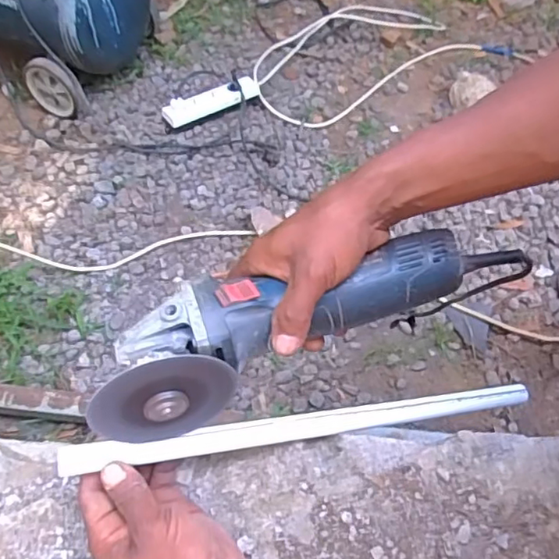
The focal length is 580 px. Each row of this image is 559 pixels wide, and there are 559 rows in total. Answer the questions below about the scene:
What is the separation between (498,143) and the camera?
0.389 metres

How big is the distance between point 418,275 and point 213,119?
1.037 meters

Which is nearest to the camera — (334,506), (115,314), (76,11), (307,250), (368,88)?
(307,250)

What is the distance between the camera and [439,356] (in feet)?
3.457

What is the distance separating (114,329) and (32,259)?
0.772ft

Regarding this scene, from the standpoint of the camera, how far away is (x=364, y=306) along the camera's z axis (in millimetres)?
424

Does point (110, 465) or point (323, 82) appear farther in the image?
point (323, 82)

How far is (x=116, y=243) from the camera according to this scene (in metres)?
1.166

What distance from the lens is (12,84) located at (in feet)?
4.643

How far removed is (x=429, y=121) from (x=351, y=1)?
0.529 meters

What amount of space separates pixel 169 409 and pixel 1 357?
2.420 feet

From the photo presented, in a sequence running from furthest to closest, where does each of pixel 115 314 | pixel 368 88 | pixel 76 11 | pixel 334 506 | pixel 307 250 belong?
1. pixel 368 88
2. pixel 76 11
3. pixel 115 314
4. pixel 334 506
5. pixel 307 250

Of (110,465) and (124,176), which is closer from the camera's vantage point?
(110,465)

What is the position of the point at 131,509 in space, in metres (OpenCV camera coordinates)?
(-0.099, 0.153, 0.387)

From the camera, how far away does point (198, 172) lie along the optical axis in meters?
1.279

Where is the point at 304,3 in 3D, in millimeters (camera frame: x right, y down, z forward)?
(71, -794, 1666)

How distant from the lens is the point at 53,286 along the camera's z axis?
1.089m

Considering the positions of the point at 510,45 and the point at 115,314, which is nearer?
the point at 115,314

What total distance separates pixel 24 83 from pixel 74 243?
0.499 metres

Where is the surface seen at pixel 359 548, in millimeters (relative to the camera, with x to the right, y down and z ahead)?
(61, 205, 441)

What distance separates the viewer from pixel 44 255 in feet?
3.759

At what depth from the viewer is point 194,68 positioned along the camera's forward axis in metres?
1.469

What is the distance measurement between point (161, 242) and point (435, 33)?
101.1 cm
